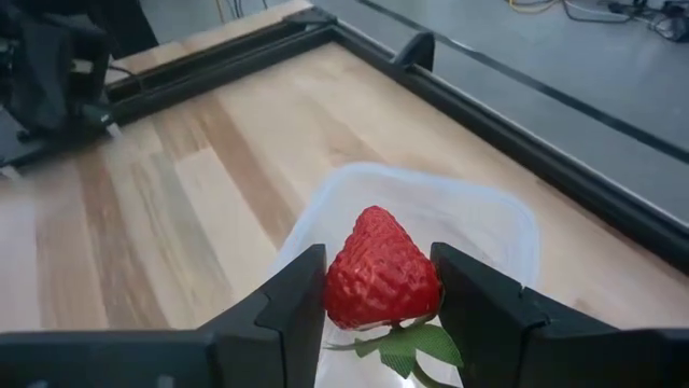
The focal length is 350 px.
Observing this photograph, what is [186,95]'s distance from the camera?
443 millimetres

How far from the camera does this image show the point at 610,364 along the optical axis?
0.042m

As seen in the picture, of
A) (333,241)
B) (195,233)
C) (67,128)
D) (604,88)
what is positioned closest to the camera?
(333,241)

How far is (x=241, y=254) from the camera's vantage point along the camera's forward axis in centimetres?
28.8

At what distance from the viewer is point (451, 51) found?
2194mm

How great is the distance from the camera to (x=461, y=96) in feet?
1.245

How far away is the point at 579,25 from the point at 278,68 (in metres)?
2.593

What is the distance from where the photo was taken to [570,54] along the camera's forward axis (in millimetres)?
2053

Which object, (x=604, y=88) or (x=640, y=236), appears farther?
(x=604, y=88)

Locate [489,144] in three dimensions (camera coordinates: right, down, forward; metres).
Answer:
(0.144, -0.052, 0.351)

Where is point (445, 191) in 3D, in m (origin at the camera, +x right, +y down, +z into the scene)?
(0.061, -0.003, 0.215)

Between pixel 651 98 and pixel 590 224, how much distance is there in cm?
202.8

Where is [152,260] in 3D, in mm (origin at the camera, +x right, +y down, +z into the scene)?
(-163, 54, 291)

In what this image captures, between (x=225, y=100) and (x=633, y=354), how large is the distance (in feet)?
1.503

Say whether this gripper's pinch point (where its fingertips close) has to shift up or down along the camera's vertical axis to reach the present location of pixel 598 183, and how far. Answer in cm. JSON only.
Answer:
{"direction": "up", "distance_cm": 2.9}

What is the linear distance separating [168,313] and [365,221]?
0.222 m

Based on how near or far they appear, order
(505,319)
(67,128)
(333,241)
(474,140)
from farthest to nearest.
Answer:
(67,128)
(474,140)
(333,241)
(505,319)

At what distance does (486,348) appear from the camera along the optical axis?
7.3 cm

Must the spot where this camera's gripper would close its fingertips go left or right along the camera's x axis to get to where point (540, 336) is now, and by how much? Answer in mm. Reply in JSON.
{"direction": "right", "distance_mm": 21}

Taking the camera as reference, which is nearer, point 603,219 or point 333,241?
point 333,241

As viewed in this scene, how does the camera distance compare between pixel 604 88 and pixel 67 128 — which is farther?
pixel 604 88

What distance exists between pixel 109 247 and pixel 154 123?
0.574 ft

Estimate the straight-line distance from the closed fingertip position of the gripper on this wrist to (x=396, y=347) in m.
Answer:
0.027

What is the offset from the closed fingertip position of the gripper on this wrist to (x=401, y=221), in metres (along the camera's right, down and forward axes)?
(0.036, 0.003, 0.190)

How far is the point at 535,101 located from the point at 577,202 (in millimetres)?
1745

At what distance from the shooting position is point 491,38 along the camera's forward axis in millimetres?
2252

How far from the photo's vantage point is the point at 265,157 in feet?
1.188
